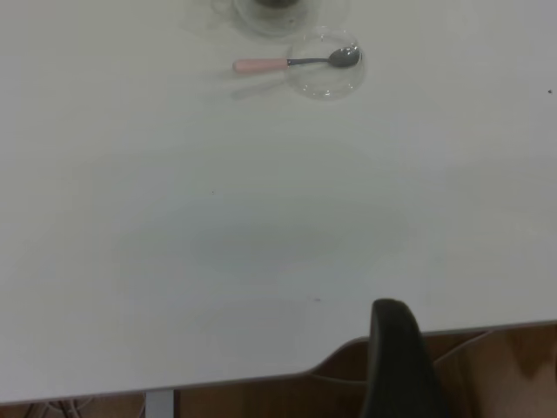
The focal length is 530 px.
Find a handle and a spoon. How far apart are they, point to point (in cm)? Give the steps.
Handle: pixel (242, 65), depth ~ 57.7 cm
Spoon: pixel (345, 57), depth ~ 58.5 cm
Offset in the image plane ~ 11.2 cm
Depth offset = 58.5 - 57.7 = 0.8 cm
Distance = sqrt(offset in the image plane**2 + depth offset**2) = sqrt(11.2**2 + 0.8**2) = 11.2 cm
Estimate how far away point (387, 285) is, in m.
0.484
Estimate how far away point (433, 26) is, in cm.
60.5
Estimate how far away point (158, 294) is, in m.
0.478
